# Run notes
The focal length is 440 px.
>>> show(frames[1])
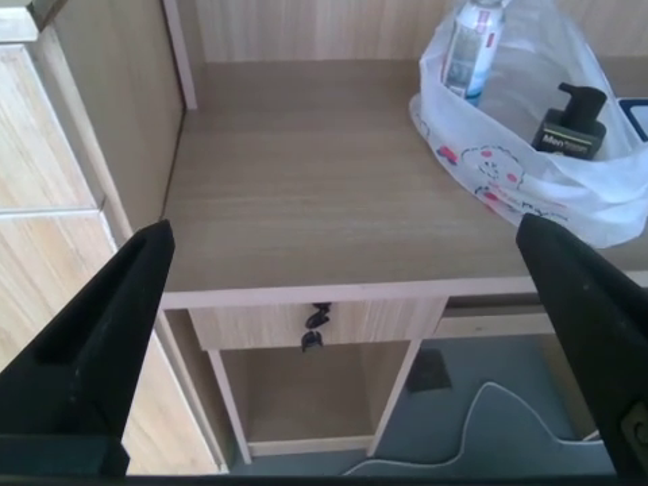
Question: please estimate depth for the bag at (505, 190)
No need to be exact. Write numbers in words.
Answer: forty-nine centimetres

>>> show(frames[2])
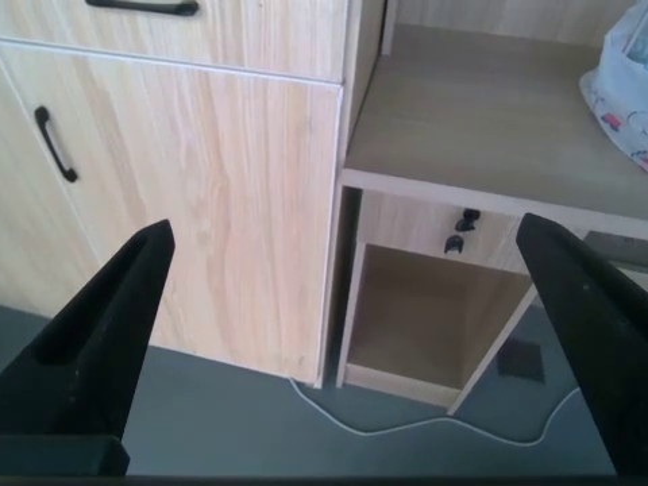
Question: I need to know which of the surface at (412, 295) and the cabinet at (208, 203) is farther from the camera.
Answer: the surface at (412, 295)

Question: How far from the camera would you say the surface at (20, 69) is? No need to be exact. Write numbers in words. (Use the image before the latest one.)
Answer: twenty-five centimetres

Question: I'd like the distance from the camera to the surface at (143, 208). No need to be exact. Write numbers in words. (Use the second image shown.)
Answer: sixty-nine centimetres

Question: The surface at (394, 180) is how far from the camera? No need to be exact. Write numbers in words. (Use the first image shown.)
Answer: fifty-four centimetres

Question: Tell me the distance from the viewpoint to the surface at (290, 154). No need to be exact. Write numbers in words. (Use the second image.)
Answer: fifty-six centimetres

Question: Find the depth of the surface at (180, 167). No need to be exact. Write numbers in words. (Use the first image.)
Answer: fifty-four centimetres

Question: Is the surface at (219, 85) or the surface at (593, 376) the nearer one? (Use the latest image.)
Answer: the surface at (593, 376)

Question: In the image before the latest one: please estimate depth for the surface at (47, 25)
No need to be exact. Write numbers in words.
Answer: twenty-five centimetres

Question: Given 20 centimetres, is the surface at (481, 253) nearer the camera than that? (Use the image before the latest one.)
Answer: no

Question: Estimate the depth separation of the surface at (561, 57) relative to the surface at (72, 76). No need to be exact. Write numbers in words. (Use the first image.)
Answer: twenty-nine centimetres

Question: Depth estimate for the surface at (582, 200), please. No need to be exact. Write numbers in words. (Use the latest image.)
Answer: fifty-four centimetres

